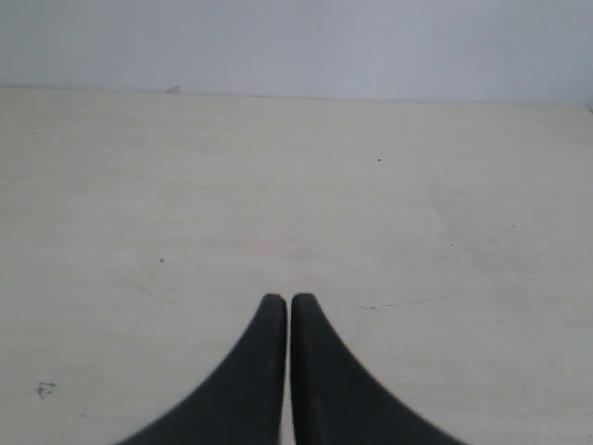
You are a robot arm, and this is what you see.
Determine whether pixel 215,60 or pixel 396,223 is closer to the camera.
Answer:
Going with pixel 396,223.
Between pixel 71,241 and pixel 177,342, what's closest to the camera?
Answer:
Pixel 177,342, it seems.
What distance is pixel 264,385 from the camera at (m)?
Answer:
0.075 m or so.
Find the depth of pixel 291,31. Answer in m.
Answer:
0.606 m.
How far into the scene is pixel 578,101, counting from the camera (m)?
Answer:
Looks like 0.636 m.
